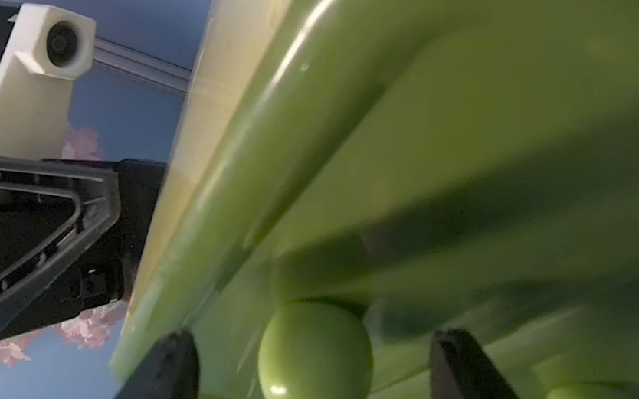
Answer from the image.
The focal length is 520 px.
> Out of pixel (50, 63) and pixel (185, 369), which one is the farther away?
pixel (50, 63)
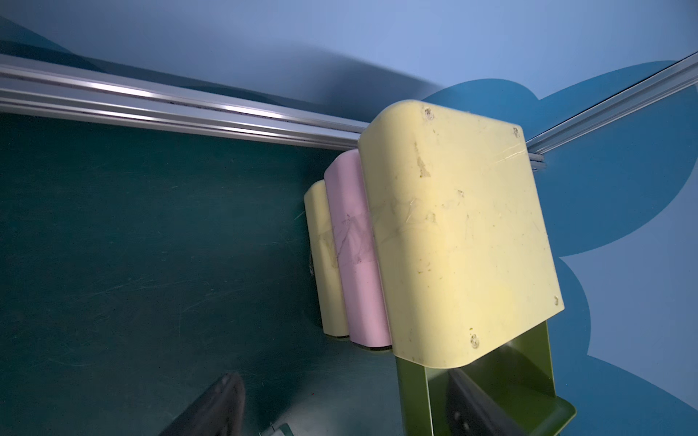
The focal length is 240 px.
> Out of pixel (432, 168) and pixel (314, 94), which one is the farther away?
pixel (314, 94)
